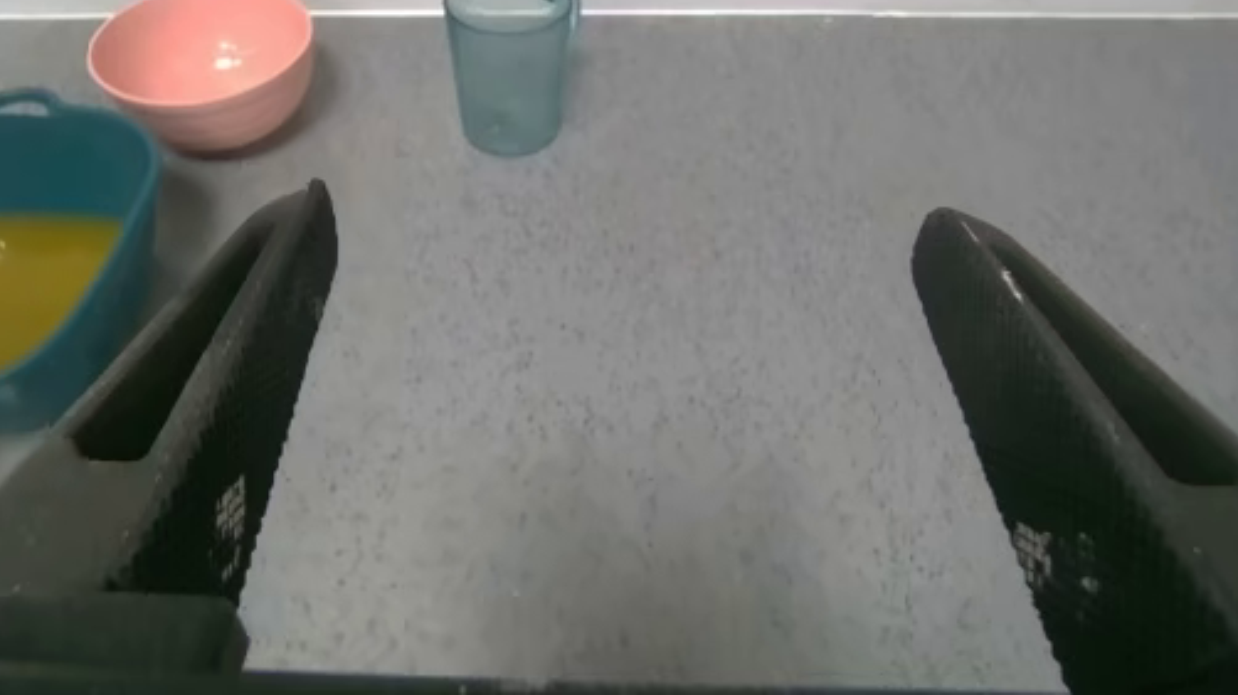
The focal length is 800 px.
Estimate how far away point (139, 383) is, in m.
0.083
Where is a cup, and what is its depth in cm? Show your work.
Pixel: (509, 6)
Endpoints: (452, 60), (568, 60)
Span in pixels = 568 − 452 = 116 px
Physical span ≈ 7.6 cm
Depth = focal length × physical span ÷ span in pixels = 800 × 7.6 ÷ 116 = 52.4 cm
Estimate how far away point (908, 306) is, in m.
0.495
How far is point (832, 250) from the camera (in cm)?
52.5
